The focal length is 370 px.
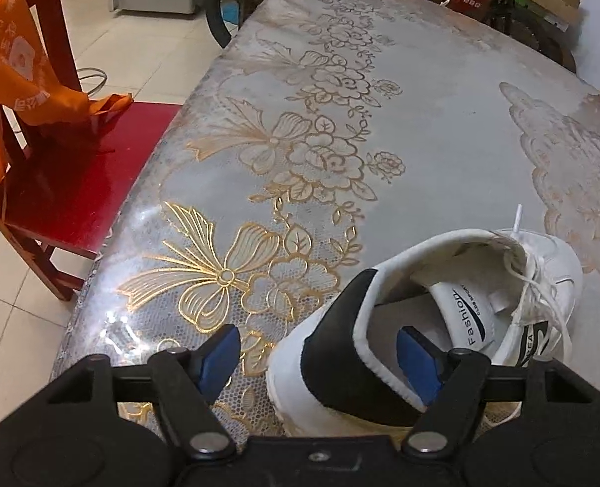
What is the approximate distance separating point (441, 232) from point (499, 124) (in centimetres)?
19.9

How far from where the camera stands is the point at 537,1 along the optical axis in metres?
1.206

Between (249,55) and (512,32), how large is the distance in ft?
5.201

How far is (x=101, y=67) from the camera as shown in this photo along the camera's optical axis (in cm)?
139.5

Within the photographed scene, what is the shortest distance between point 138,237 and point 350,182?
5.84 inches

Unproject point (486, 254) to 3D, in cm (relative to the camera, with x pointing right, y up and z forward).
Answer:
(9.1, -0.5, 16.4)

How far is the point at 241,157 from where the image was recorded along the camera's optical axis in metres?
0.255

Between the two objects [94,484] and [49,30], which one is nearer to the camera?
[94,484]

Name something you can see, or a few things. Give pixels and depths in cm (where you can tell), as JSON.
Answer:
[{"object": "white shoe", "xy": [434, 303]}, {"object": "table", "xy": [434, 115], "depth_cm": 32.9}]

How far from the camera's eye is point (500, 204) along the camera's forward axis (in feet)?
0.923

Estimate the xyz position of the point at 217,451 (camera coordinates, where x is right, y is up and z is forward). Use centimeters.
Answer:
(-1.5, -3.7, 5.7)

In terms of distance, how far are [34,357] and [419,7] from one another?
118.1 cm

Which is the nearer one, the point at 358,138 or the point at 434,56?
the point at 358,138

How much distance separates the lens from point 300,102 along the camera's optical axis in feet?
0.982

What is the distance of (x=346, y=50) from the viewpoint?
36.5cm

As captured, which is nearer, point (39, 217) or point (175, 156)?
point (175, 156)

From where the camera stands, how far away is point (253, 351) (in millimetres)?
187

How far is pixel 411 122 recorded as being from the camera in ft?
1.031
